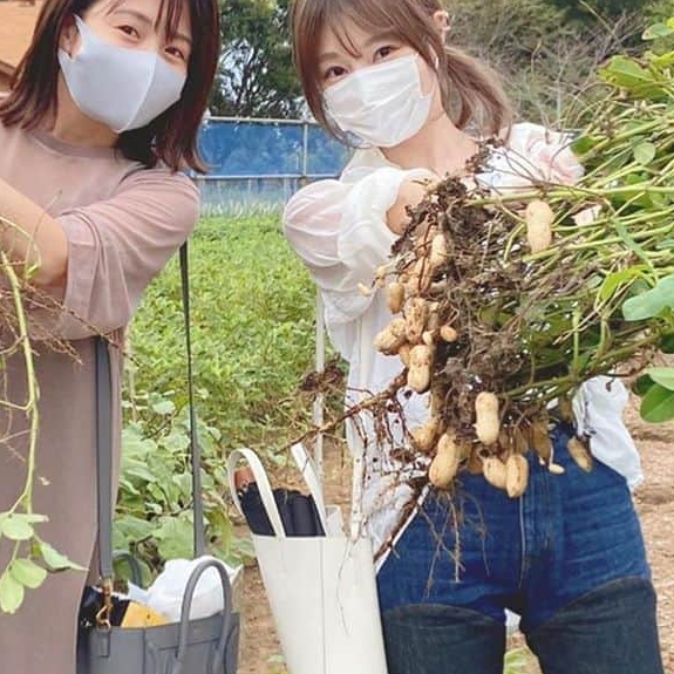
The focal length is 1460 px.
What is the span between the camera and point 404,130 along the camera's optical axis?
193cm

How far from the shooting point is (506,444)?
4.84ft

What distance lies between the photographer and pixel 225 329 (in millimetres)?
6325

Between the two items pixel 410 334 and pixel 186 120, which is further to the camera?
pixel 186 120

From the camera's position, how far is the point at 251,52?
1896 centimetres

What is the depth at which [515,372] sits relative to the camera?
146cm

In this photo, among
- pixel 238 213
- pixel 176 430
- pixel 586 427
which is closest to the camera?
pixel 586 427

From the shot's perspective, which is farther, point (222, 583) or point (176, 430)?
point (176, 430)

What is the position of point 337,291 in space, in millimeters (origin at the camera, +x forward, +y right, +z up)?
(1849, 0, 58)

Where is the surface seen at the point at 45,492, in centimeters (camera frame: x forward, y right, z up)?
(181, -36, -19)

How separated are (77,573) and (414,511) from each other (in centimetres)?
45

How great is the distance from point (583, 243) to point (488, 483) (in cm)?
45

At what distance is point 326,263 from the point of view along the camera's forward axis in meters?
1.83

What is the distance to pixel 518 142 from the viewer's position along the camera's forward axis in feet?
6.21

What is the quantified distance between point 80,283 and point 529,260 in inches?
20.1

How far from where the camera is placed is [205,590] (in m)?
1.84

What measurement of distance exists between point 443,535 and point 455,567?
1.8 inches

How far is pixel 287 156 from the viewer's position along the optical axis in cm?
1721

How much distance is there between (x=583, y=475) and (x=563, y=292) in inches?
17.9

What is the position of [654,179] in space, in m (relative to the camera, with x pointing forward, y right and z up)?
(1.48, 0.32, 0.16)

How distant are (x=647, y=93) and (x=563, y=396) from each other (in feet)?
1.15

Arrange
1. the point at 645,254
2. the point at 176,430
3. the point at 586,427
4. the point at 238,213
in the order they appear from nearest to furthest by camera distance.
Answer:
the point at 645,254, the point at 586,427, the point at 176,430, the point at 238,213

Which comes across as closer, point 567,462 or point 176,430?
point 567,462
